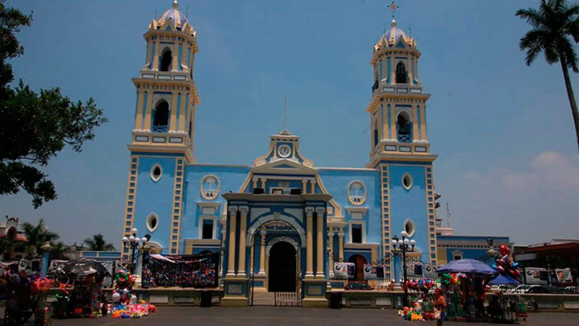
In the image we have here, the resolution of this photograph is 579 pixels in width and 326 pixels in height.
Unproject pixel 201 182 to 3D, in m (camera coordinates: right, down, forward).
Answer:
(-6.58, 1.47, 38.56)

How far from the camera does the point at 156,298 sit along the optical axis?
922 inches

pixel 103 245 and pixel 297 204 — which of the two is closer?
pixel 297 204

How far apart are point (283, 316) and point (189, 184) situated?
20.8m

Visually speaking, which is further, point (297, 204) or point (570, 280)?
point (570, 280)

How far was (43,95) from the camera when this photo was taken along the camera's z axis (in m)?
15.0

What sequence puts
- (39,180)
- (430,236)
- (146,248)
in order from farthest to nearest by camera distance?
1. (430,236)
2. (146,248)
3. (39,180)

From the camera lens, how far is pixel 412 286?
2341cm

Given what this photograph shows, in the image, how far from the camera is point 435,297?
1909 centimetres

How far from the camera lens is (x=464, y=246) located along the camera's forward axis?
135ft

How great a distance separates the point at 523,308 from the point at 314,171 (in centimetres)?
1981

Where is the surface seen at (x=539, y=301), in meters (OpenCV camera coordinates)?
(12.23, 6.78, 25.25)

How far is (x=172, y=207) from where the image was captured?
36.8 meters

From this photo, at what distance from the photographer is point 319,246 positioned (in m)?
24.1

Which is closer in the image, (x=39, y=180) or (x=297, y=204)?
(x=39, y=180)

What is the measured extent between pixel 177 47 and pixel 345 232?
748 inches

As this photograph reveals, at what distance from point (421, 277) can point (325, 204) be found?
42.8ft

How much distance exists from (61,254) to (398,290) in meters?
37.1

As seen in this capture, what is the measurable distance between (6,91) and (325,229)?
1477 centimetres

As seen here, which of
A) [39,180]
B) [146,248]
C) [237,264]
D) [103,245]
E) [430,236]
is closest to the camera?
[39,180]

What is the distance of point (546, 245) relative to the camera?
55500 millimetres

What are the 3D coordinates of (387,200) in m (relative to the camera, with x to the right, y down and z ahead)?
(7.38, 2.78, 38.72)

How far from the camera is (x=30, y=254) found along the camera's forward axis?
4950cm
